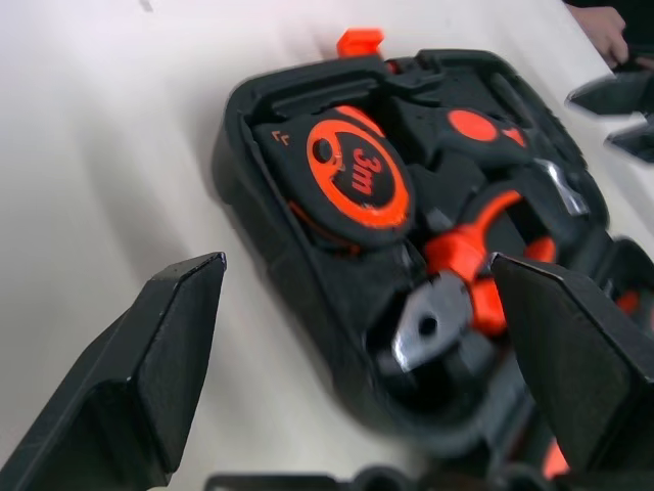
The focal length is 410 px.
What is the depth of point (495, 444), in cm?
14.1
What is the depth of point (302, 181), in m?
0.141
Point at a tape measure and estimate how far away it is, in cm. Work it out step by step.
Position in the image: (334, 164)
Edges: (311, 114), (377, 247)
Size in pixels = sqrt((377 - 311)**2 + (247 - 114)**2) = 148 px
Real size ~ 5.8 cm
Depth = focal length * real size / size in pixels = 410 * 5.8 / 148 = 16.1 cm
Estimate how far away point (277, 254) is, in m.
0.138
